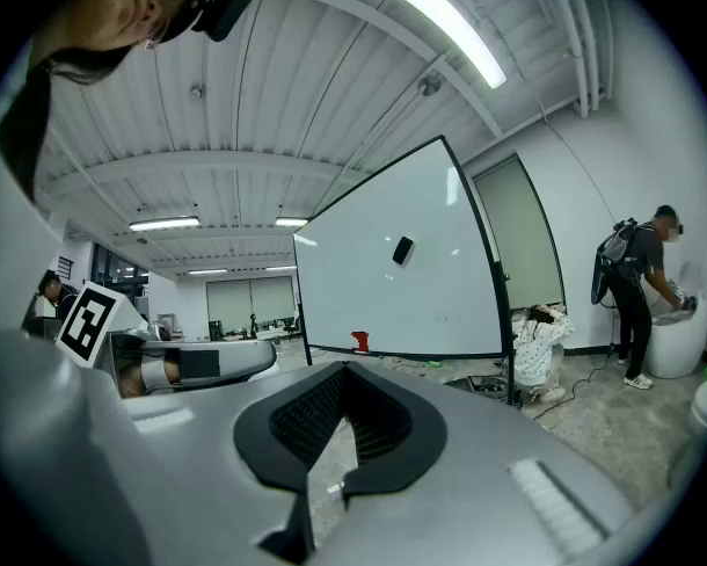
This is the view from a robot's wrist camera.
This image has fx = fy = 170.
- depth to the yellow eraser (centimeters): yellow eraser not found
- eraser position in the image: (401, 249)
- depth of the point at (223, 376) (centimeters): 10
